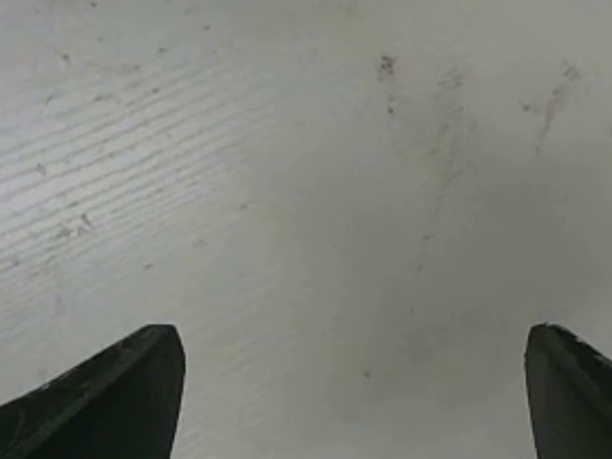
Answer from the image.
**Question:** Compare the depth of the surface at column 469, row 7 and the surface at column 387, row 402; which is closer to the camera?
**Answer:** The surface at column 387, row 402.

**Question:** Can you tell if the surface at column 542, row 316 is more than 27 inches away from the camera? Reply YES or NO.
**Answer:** NO.

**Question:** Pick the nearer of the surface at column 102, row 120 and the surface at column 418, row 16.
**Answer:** The surface at column 102, row 120.

